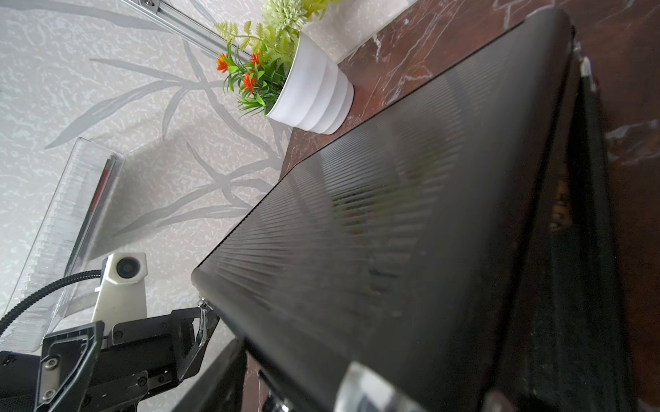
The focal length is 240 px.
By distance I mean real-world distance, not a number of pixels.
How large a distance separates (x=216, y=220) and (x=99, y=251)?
0.243m

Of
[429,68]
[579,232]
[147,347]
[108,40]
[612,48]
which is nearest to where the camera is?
[579,232]

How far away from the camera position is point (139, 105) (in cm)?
53.2

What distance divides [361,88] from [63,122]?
58.8 centimetres

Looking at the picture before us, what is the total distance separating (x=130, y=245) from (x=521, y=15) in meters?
0.734

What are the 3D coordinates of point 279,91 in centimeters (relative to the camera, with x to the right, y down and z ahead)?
(-7.8, -16.3, 37.5)

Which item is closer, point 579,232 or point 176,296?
point 579,232

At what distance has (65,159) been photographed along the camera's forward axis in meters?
0.477

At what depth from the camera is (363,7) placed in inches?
16.13

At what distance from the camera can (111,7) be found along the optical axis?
0.496 metres

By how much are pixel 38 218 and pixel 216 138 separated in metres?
0.374

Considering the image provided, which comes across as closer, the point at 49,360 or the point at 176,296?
the point at 49,360

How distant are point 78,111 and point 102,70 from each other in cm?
9.3

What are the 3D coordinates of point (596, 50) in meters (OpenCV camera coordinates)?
(0.169, -0.092, 0.164)

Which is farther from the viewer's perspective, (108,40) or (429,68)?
(108,40)

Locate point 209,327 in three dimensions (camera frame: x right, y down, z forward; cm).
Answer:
(-12.6, 11.8, 24.8)

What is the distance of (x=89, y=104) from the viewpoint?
1.609 ft

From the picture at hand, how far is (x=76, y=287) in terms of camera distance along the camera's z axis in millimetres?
498

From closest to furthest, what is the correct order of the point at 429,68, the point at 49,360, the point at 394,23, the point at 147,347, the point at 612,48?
the point at 612,48 < the point at 49,360 < the point at 147,347 < the point at 429,68 < the point at 394,23

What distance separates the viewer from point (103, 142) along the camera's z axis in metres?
0.506

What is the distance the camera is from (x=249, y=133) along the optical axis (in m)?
0.658

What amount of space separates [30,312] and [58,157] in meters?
0.276

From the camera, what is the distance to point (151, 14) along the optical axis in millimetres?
513
